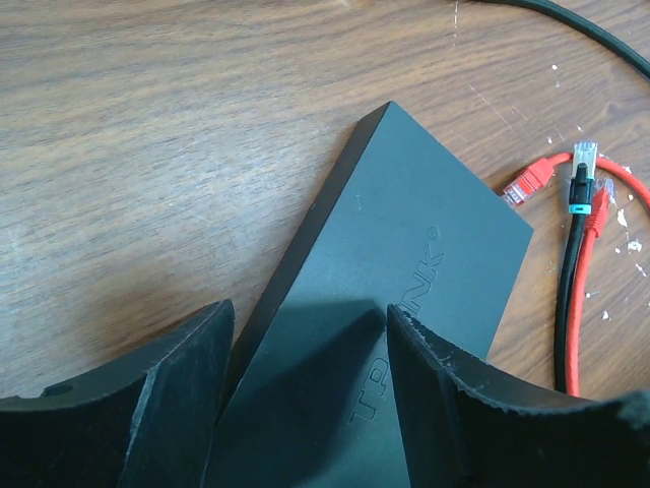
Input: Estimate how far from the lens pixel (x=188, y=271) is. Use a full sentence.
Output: The estimated depth of pixel (x=188, y=271) from the camera is 5.8 inches.
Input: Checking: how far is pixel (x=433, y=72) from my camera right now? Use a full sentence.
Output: Judging by eye, pixel (x=433, y=72) is 8.0 inches from the camera.
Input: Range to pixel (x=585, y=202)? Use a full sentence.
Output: Pixel (x=585, y=202) appears at a camera distance of 9.1 inches.
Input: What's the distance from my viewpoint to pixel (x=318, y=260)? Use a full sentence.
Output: From the viewpoint of this photo, pixel (x=318, y=260) is 5.6 inches away.
